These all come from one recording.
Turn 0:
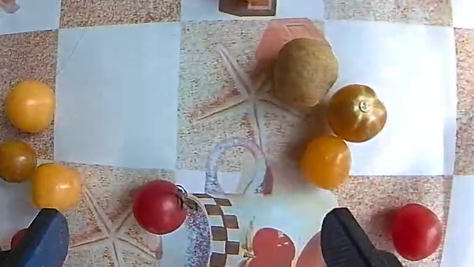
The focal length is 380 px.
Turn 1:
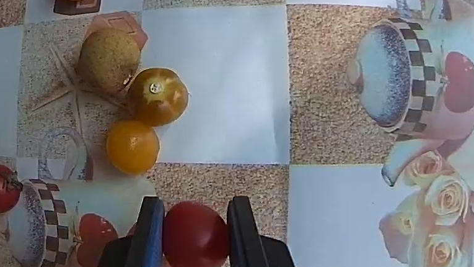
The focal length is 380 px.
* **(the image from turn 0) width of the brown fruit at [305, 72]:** 1.0 in
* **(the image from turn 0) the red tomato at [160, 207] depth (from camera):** 5.9 in
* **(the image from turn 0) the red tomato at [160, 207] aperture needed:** 0.9 in
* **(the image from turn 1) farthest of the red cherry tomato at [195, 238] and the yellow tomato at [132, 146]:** the yellow tomato
